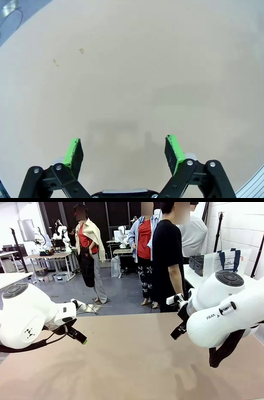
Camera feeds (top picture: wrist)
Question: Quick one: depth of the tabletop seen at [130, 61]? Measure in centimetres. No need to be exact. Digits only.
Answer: 26

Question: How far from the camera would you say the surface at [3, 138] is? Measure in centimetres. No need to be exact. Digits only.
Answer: 26

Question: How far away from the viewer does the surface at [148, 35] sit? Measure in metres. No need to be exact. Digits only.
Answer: 0.26

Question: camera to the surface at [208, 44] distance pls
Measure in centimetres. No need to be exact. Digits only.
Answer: 26

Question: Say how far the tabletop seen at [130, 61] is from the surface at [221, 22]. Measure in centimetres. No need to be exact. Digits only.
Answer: 22

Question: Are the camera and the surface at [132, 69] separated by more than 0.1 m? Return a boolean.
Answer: True

